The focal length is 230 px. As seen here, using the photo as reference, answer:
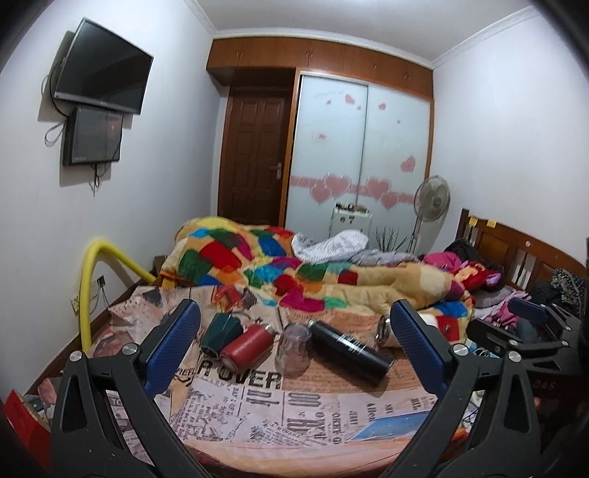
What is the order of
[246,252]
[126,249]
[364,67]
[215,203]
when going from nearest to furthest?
1. [246,252]
2. [126,249]
3. [364,67]
4. [215,203]

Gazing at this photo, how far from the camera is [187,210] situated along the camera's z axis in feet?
7.416

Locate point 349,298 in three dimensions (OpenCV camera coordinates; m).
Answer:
(0.208, 0.233, 0.824)

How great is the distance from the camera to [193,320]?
0.102 m

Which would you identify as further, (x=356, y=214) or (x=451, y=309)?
(x=356, y=214)

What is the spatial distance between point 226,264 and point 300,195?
1.601 meters

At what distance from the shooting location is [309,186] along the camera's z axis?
7.493ft

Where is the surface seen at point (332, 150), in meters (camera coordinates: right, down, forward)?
(0.383, -0.887, 2.168)

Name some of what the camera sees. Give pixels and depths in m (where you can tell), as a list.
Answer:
- dark green cup (221, 330): 0.413 m
- black flask (350, 348): 0.392 m
- red flask (247, 346): 0.394 m
- round table (331, 434)
- yellow pipe (86, 279)
- patchwork blanket (295, 272)

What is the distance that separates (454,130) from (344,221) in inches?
58.19

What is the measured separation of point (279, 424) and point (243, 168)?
2910 millimetres

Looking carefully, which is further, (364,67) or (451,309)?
(364,67)

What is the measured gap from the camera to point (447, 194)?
1710 millimetres

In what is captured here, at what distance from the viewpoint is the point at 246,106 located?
8.526 ft

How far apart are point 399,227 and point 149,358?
257.1 cm

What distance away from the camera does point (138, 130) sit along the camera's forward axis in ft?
3.868

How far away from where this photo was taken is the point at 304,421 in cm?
28.7

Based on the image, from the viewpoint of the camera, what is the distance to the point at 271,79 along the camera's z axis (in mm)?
2238
